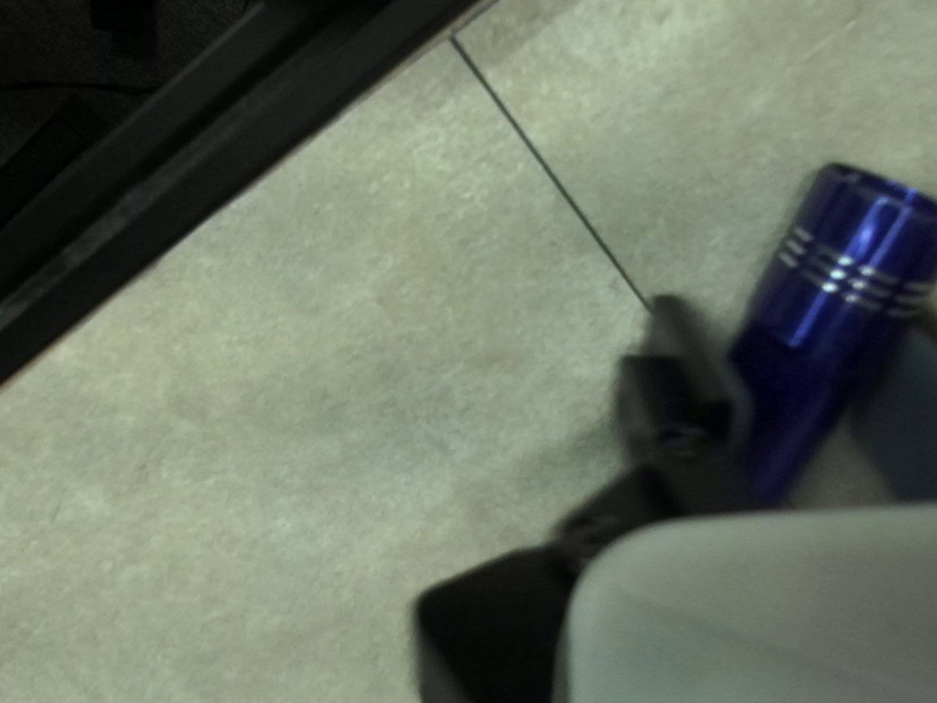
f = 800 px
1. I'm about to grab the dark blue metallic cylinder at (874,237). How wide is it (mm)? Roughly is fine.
24 mm or so.
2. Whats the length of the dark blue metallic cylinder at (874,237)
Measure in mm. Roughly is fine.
Roughly 46 mm at its longest.
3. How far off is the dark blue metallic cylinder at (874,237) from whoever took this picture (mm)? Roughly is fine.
The depth is 128 mm.
